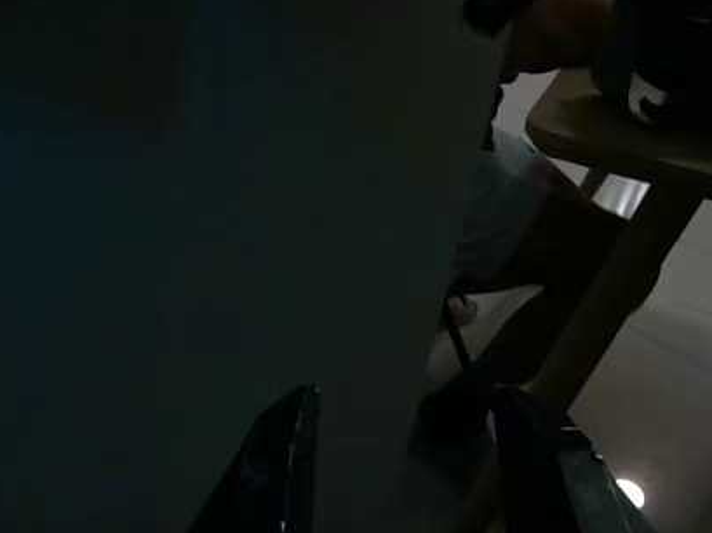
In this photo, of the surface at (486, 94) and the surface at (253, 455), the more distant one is the surface at (486, 94).
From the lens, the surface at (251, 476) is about 3 inches away.
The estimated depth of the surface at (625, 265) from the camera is 28 inches.
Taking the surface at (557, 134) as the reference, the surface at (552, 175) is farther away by 18 inches.
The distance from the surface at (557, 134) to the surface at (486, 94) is 7 inches.
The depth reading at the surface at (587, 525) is 3 inches.
